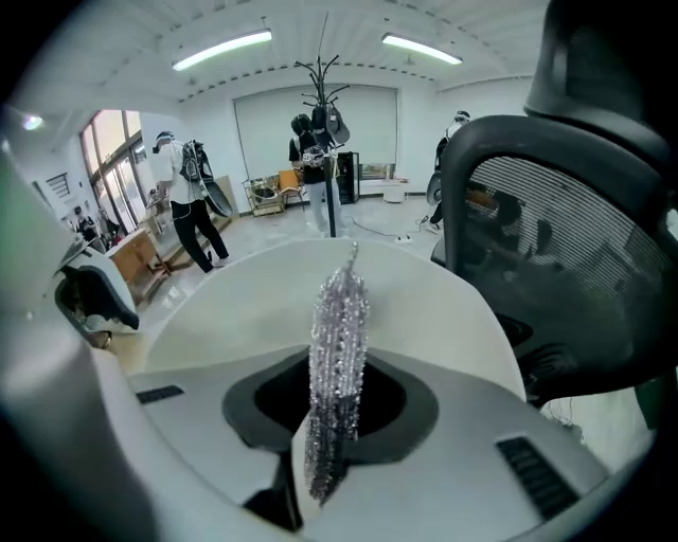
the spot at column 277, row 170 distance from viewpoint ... 10.1 feet
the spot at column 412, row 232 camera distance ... 6.9 feet
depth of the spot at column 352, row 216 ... 8.8 feet
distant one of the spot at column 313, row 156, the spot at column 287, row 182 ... the spot at column 287, row 182
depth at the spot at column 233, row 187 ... 9.8 feet
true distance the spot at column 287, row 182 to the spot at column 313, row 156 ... 6.3 feet
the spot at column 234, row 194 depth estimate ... 10.0 feet
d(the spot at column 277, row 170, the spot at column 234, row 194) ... 3.6 feet
